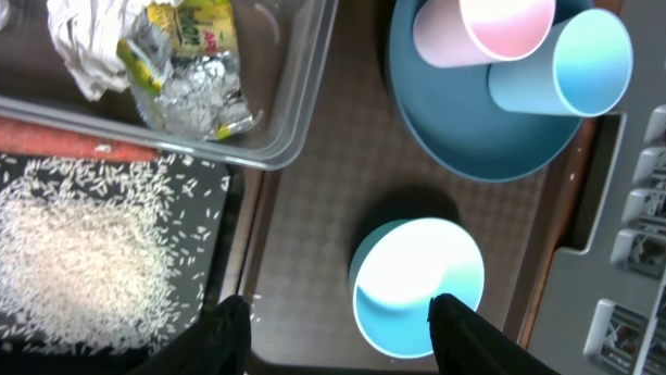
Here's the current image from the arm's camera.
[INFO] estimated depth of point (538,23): 24.0 centimeters.
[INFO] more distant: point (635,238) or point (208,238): Point (635,238).
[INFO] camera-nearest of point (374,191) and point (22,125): Point (22,125).
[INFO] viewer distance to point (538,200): 36.6 centimeters.
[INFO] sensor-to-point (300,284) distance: 30.6 centimeters.
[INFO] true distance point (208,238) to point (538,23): 28.8 centimeters.
